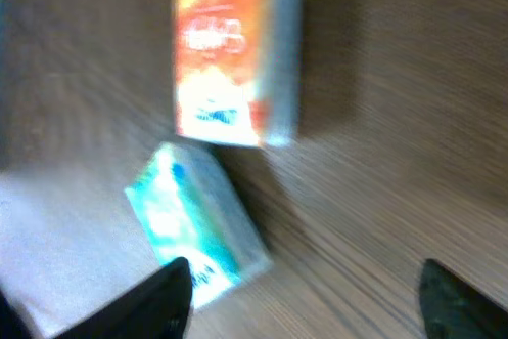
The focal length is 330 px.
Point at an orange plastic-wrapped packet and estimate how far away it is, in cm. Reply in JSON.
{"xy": [237, 5], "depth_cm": 12.4}
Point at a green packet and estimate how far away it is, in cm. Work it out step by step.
Pixel: (191, 215)
Opposite edges: (156, 153), (231, 288)
Apparent size = sqrt((231 - 156)^2 + (288 - 153)^2) = 154 px
Real size: about 7.3 cm
Distance = focal length * real size / apparent size = 330 * 7.3 / 154 = 15.6 cm
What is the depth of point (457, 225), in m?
0.12
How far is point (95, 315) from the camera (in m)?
0.06
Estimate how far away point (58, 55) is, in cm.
26.0
